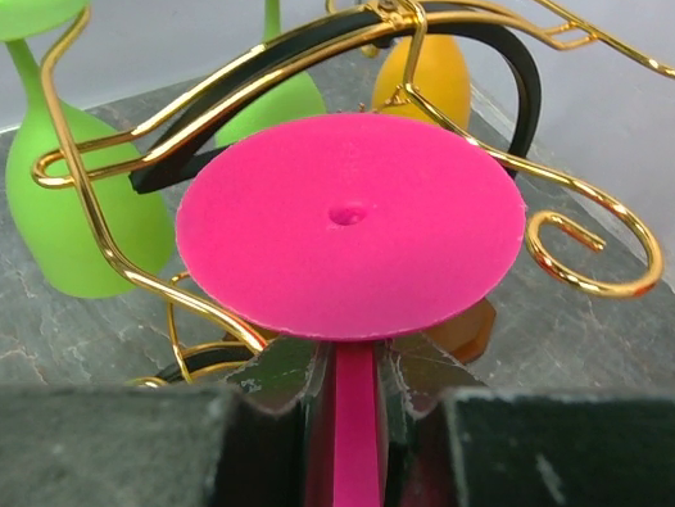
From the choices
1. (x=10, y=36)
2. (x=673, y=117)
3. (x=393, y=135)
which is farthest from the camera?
(x=673, y=117)

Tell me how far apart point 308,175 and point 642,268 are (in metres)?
0.475

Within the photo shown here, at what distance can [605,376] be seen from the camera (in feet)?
1.352

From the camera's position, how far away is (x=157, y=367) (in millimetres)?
405

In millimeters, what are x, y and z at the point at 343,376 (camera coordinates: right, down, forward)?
(1, 25, 103)

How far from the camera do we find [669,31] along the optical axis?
1.265 ft

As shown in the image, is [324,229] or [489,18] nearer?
[324,229]

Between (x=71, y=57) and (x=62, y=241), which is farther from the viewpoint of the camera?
(x=71, y=57)

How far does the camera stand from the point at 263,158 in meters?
0.124

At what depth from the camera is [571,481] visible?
0.101 ft

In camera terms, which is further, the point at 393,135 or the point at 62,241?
the point at 62,241

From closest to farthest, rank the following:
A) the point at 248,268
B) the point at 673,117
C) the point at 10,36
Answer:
1. the point at 248,268
2. the point at 10,36
3. the point at 673,117

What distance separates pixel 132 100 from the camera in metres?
0.601

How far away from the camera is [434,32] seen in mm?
193

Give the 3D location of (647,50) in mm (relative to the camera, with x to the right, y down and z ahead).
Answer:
(265, -173, 407)

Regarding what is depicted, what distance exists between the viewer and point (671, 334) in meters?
0.438

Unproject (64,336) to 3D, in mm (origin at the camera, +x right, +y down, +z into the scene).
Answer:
(-221, 67, 417)

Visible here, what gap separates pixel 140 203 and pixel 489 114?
0.457 metres

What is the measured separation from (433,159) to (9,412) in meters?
0.104

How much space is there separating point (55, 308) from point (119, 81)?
1.105 ft

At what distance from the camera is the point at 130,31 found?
0.618m

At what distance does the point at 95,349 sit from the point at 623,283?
1.559 feet

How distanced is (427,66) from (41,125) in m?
0.244
